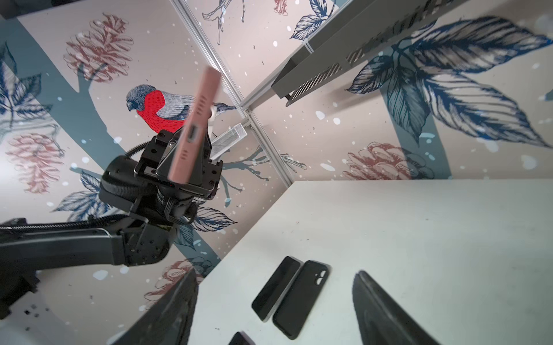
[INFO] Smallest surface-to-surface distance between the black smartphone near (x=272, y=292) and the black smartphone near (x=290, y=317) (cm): 2.1 centimeters
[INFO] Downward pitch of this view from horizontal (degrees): 17°
